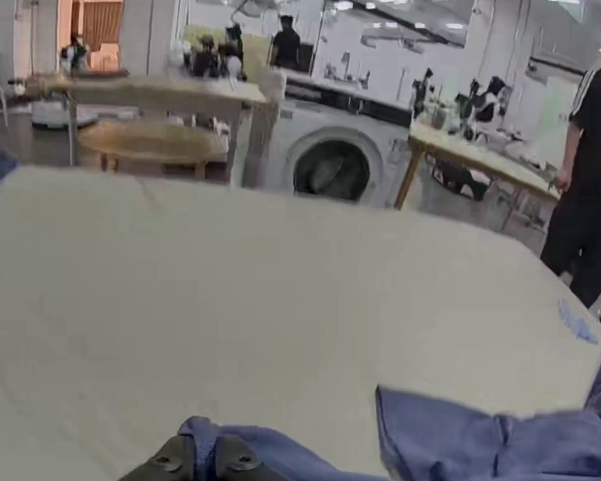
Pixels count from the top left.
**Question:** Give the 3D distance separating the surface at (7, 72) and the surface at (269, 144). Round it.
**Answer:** 5.22m.

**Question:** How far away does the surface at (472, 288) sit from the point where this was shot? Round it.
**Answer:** 0.79m.

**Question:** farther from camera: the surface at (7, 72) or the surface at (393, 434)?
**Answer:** The surface at (7, 72).

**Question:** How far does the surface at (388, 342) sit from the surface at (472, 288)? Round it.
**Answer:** 0.38m.

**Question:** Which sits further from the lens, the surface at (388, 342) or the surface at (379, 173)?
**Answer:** The surface at (379, 173).

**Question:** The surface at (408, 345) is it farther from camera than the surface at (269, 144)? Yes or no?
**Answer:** No.

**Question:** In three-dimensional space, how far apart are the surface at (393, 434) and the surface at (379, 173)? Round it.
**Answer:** 1.34m.

